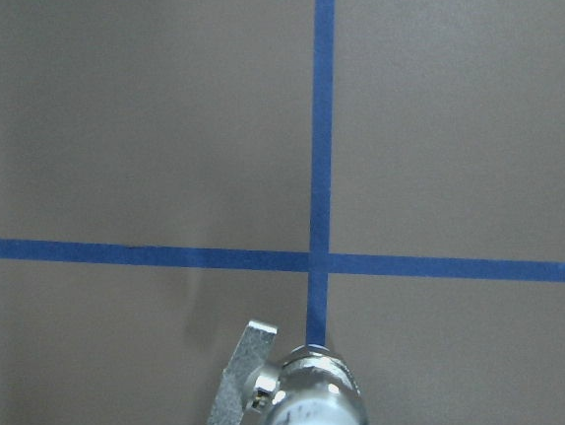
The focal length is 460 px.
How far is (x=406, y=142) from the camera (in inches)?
9.20

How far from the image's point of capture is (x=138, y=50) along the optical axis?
23.6cm

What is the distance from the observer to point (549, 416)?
233 mm

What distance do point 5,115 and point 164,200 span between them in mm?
93

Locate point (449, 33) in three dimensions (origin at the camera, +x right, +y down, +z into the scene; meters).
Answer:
(0.086, -0.092, 0.233)

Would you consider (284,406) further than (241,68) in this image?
No

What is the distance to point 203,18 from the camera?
0.235m

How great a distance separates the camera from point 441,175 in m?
0.233

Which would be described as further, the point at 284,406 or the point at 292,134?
the point at 292,134

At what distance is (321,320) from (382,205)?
0.067 m

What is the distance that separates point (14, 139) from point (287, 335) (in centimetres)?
17.3

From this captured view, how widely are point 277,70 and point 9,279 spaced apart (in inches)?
6.89

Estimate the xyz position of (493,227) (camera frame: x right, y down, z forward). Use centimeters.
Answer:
(10.9, 0.8, 23.3)

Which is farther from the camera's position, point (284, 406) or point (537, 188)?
point (537, 188)

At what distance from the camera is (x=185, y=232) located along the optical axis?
0.236 metres

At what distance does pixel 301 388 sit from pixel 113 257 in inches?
4.77

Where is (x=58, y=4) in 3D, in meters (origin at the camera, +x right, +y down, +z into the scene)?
(-0.115, -0.107, 0.237)

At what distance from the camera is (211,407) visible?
0.237m

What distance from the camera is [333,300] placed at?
235 mm

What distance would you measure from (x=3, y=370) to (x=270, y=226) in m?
0.157

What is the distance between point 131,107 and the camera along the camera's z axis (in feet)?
0.775
